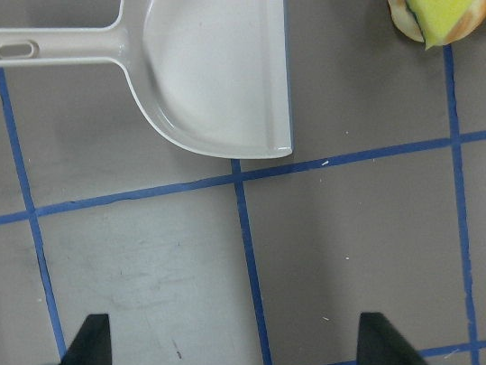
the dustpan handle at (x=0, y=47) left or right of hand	left
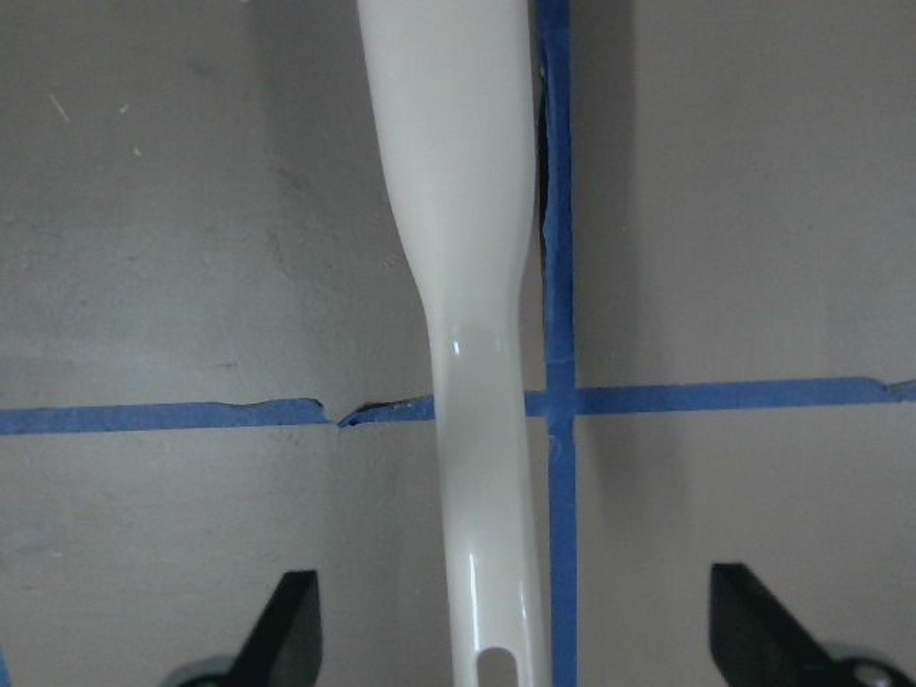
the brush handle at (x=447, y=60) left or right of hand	left
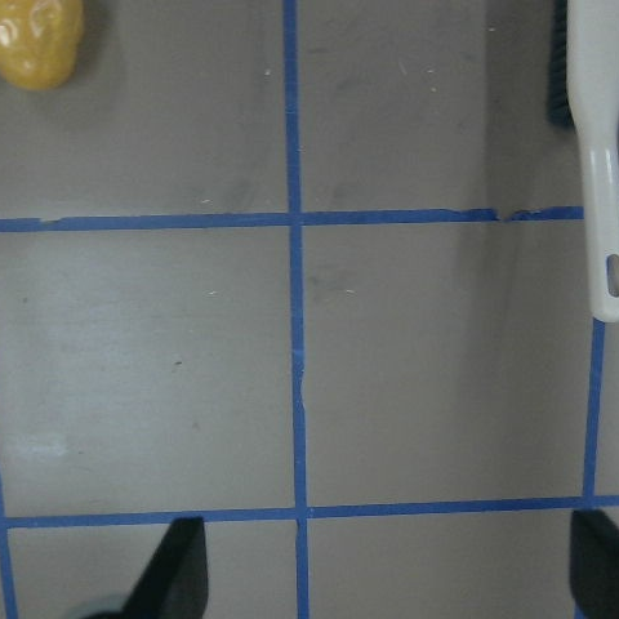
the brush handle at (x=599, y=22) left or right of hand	right
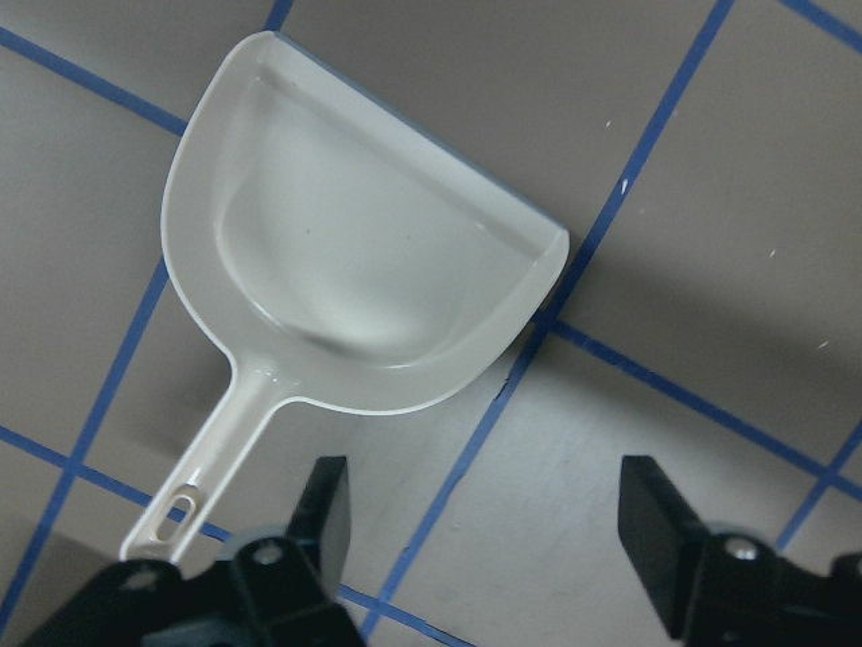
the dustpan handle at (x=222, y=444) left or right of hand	left
